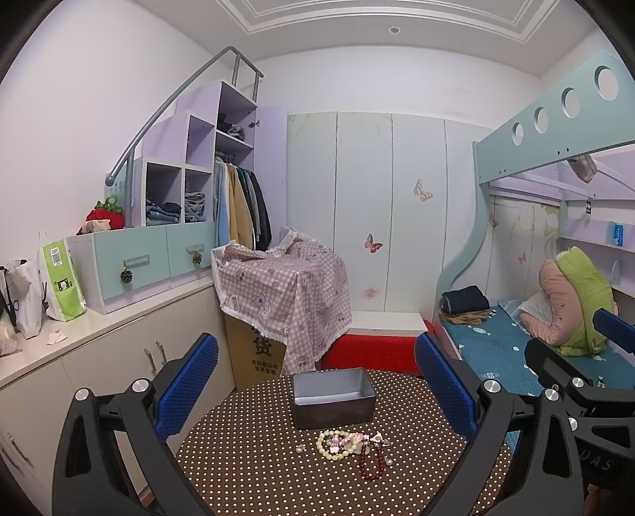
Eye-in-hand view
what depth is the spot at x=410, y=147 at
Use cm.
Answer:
151.2
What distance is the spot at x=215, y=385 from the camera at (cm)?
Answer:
113.6
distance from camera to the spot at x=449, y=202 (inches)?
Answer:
59.8
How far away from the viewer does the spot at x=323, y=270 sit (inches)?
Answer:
55.0
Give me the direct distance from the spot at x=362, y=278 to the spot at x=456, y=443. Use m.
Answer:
1.494
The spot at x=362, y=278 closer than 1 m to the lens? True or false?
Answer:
False
